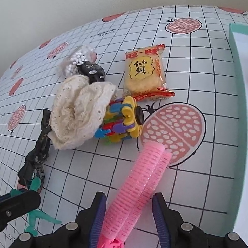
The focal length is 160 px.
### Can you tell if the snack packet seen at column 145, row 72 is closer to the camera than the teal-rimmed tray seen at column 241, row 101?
no

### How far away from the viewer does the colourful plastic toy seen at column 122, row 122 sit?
about 0.135 m

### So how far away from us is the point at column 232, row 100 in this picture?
about 0.137 m

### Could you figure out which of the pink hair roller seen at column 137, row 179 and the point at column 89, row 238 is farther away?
the pink hair roller seen at column 137, row 179

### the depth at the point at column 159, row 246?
about 0.099 m

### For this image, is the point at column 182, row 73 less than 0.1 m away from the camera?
no

